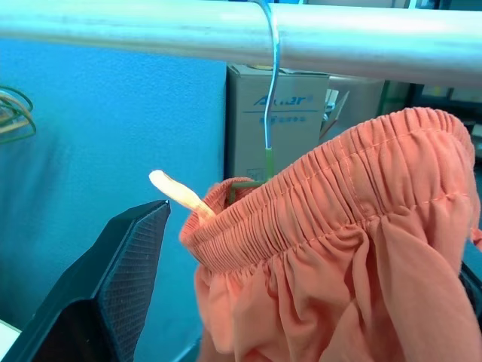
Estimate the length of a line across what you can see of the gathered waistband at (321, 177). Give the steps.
True size ≈ 2.7 cm
Edges: (313, 149), (337, 229)
Size in pixels = √((337 - 313)² + (229 - 149)²) = 84 px
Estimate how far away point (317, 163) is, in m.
0.094
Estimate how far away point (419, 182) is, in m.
0.075
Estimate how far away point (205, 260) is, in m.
0.128
